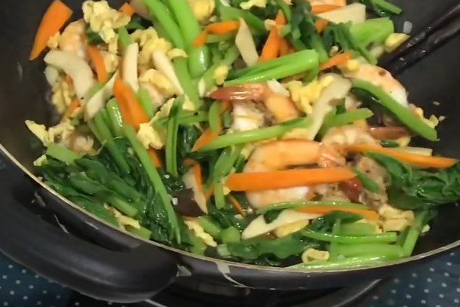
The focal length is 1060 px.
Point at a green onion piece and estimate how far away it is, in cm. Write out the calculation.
Pixel: (154, 179)
Edges: (127, 125), (179, 243)
Size in pixels = √((179 - 127)² + (243 - 125)²) = 129 px
Real size ≈ 6.4 cm
Depth = focal length · real size / size in pixels = 1060 · 6.4 / 129 = 52.6 cm
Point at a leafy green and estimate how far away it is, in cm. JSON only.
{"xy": [431, 182], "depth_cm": 53.8}
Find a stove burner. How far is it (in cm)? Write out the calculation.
Pixel: (255, 305)
Edges: (146, 305), (379, 282)
Size in pixels = √((379 - 146)² + (305 - 282)²) = 234 px
Real size ≈ 11.8 cm
Depth = focal length · real size / size in pixels = 1060 · 11.8 / 234 = 53.5 cm
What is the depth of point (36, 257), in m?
0.428
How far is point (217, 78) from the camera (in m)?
0.563
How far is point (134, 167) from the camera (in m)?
0.532
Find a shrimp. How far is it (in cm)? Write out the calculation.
Pixel: (284, 161)
Edges: (246, 193), (329, 147)
Size in pixels = √((329 - 246)² + (193 - 147)²) = 95 px
Real size ≈ 4.8 cm
Depth = focal length · real size / size in pixels = 1060 · 4.8 / 95 = 53.6 cm
